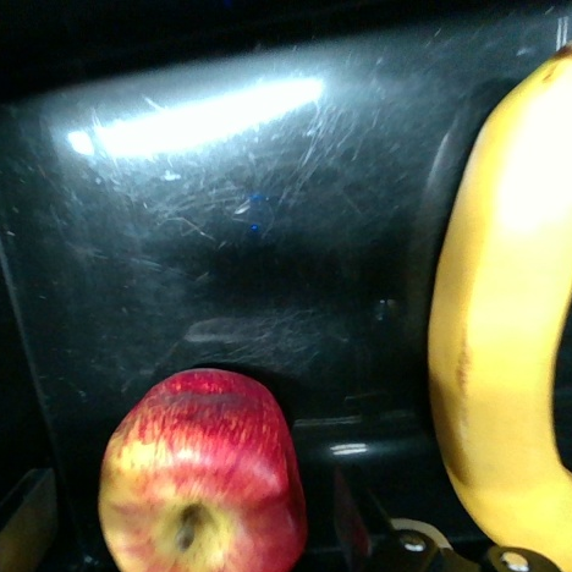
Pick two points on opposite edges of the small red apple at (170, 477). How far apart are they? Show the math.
Real size ≈ 6.3 cm
Opposite edges: (100, 477), (300, 477)
Size in the image = 300 − 100 = 200 px
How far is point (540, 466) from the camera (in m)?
0.158
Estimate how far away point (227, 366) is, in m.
0.196
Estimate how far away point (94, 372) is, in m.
0.202
